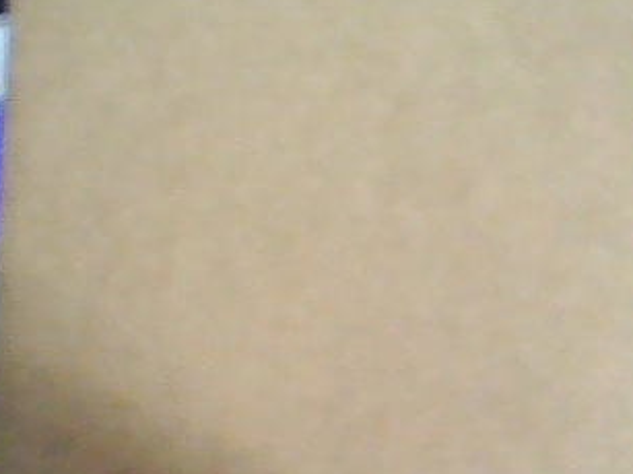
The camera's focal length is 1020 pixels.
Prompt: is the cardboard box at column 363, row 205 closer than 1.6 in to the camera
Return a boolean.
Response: false

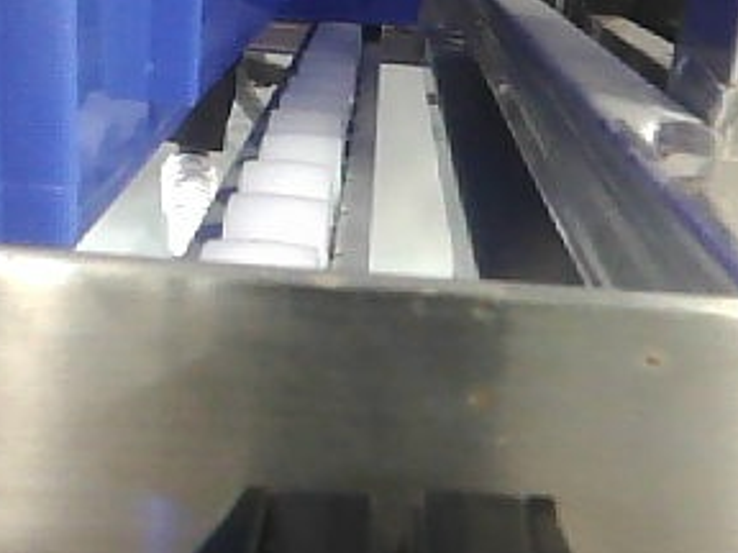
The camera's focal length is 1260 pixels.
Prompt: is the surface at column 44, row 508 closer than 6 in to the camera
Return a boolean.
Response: true

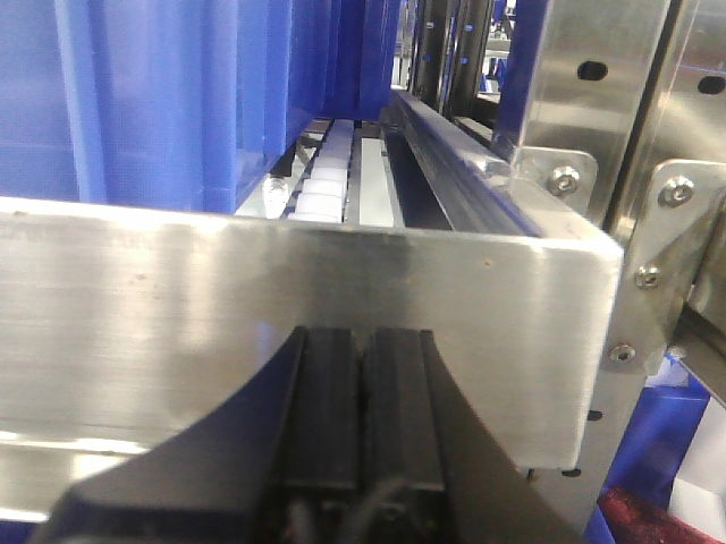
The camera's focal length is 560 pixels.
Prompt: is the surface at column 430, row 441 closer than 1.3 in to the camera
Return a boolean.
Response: false

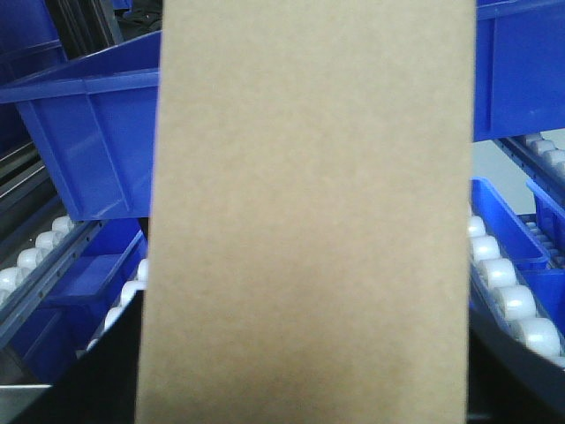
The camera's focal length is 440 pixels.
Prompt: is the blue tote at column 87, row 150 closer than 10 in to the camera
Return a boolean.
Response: false

